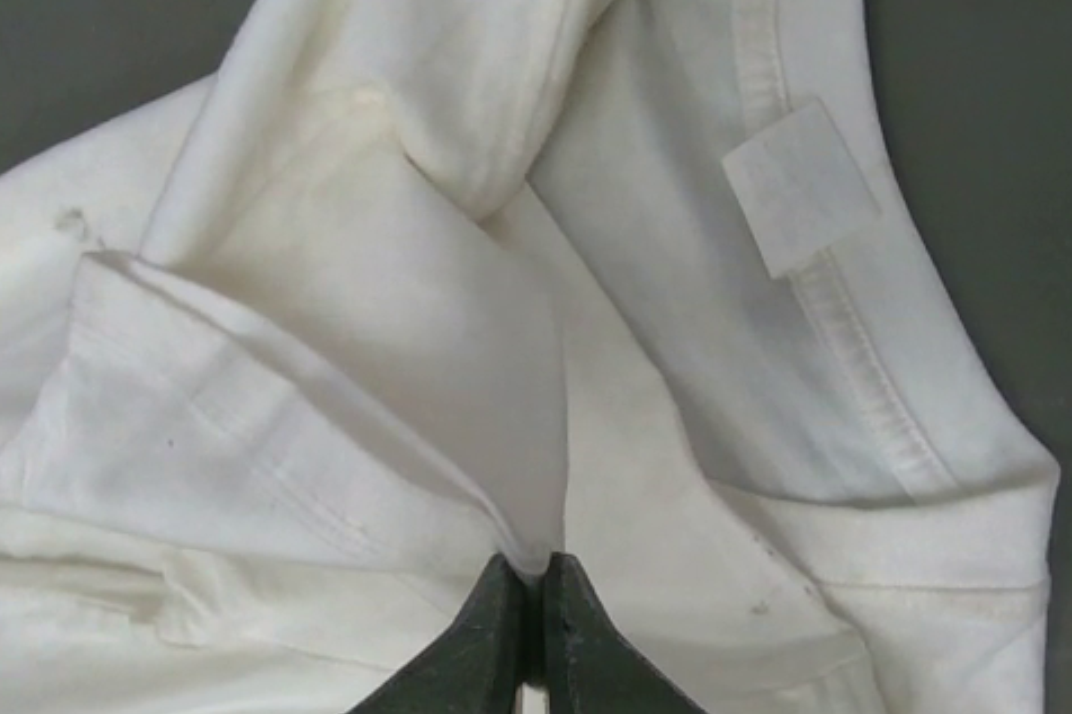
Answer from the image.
[request] Check whether the width of the sewn label is under 1.6 in.
[reply] Yes.
